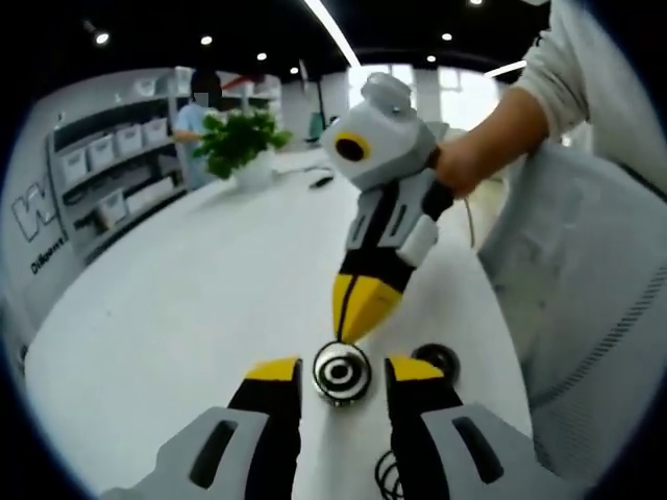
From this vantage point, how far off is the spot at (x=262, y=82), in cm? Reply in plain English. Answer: Along the camera's viewing axis, the spot at (x=262, y=82) is 316.4cm out.
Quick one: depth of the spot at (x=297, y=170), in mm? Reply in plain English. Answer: From the lens, the spot at (x=297, y=170) is about 890mm away.
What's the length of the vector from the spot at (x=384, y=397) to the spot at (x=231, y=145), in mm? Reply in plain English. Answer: From the spot at (x=384, y=397) to the spot at (x=231, y=145) it is 763mm.
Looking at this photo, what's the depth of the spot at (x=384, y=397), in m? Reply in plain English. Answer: From where the picture was taken, the spot at (x=384, y=397) is about 0.140m away.
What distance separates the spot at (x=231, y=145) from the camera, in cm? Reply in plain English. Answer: The distance between the lens and the spot at (x=231, y=145) is 60.0cm.
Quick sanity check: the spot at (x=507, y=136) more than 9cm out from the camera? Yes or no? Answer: Yes
